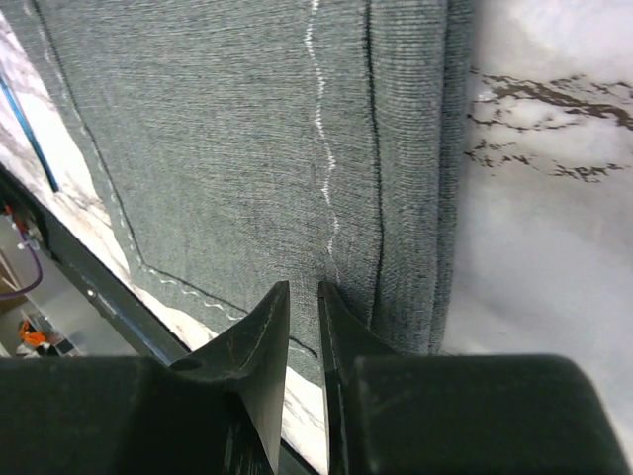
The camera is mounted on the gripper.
The forward distance from the fingertips along the gripper's axis to the stitched grey cloth seen at (267, 142) is 3.9 cm.
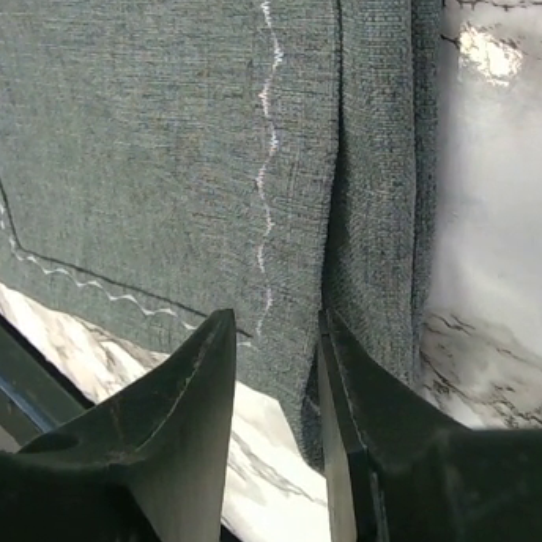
The forward distance from the fingertips along the gripper's axis to the stitched grey cloth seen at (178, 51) is 8.6 cm.
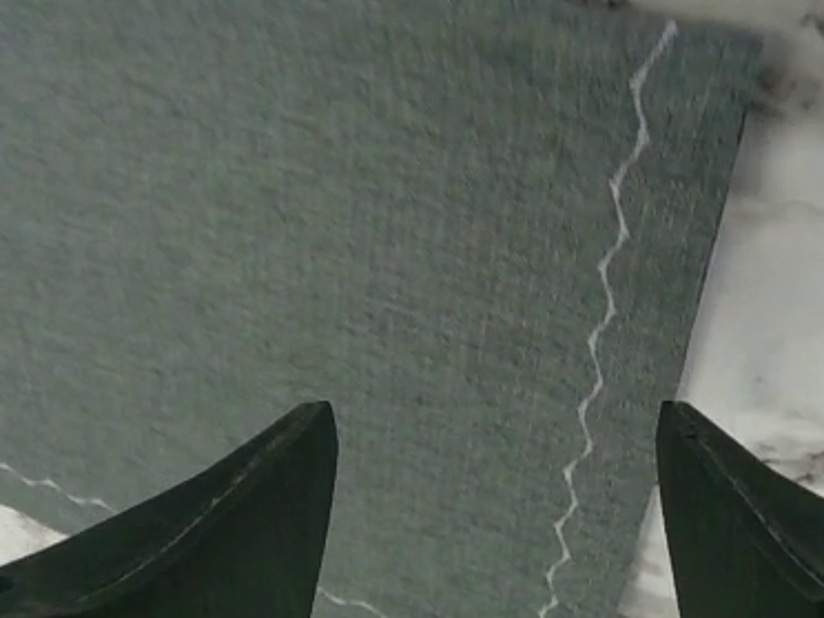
The forward distance from the fingertips along the gripper's axis to the stitched grey cloth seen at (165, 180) is 10.7 cm.
